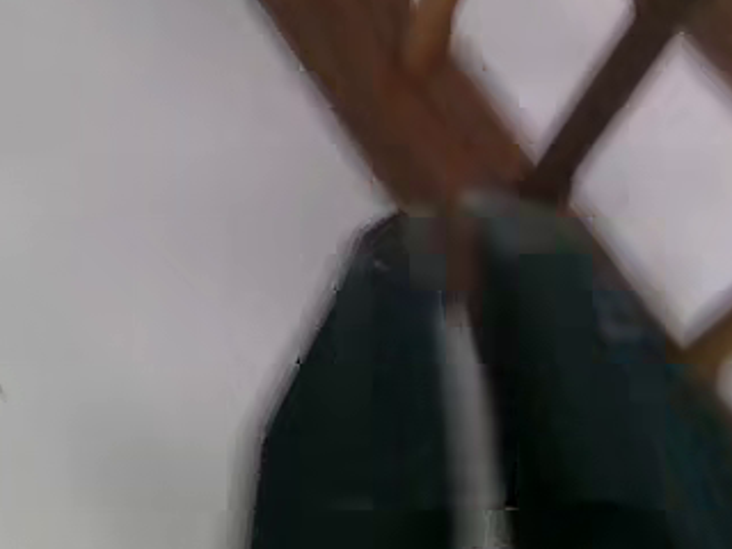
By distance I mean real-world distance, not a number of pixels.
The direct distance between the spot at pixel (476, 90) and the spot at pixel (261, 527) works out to 12.1 centimeters.
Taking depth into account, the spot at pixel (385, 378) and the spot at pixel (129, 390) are 8.8 centimeters apart.
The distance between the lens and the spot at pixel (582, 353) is 6.9 centimeters.
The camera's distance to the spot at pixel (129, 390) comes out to 14.7 centimeters.
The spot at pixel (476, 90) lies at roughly 17.0 centimeters from the camera.
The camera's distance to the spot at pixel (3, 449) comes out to 13.8 centimeters.
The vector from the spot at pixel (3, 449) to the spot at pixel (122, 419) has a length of 1.8 centimeters.
